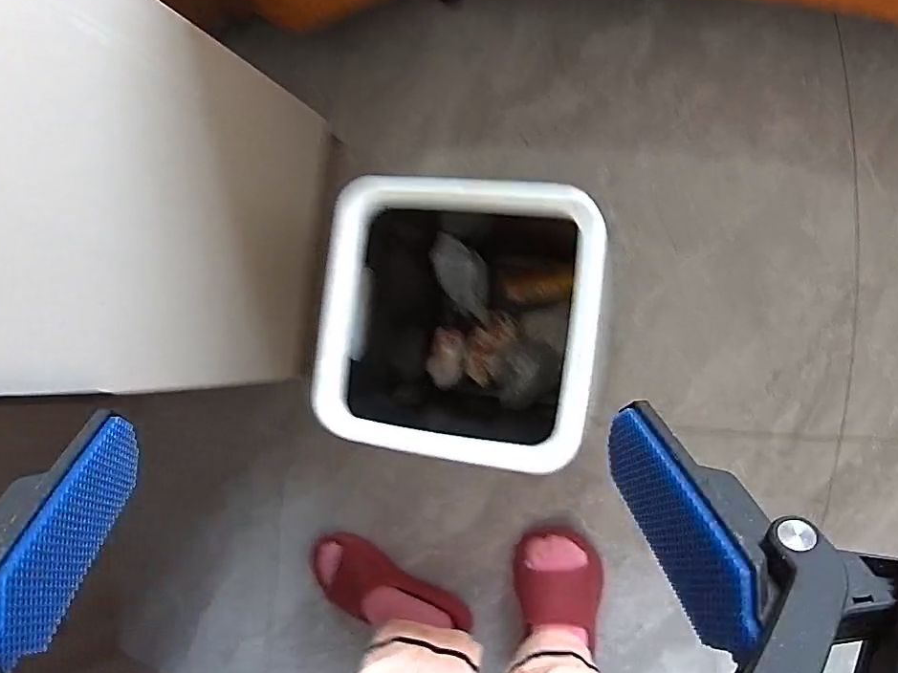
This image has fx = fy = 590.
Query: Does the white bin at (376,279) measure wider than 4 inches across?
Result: yes
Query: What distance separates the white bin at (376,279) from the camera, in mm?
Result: approximately 515 millimetres
